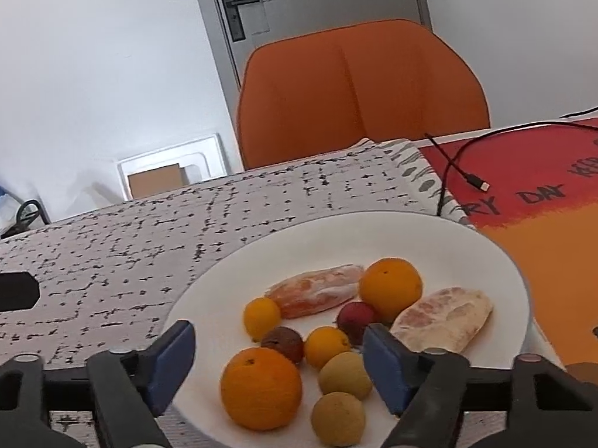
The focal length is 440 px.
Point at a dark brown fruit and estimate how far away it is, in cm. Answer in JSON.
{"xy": [285, 340], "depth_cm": 23.0}
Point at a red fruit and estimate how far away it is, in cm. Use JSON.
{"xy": [353, 319], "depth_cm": 23.7}
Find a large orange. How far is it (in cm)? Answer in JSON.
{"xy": [259, 385], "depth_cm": 19.2}
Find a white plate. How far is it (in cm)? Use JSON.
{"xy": [447, 252], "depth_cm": 26.2}
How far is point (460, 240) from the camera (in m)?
0.259
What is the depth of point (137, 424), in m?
0.064
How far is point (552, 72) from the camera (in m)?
0.856
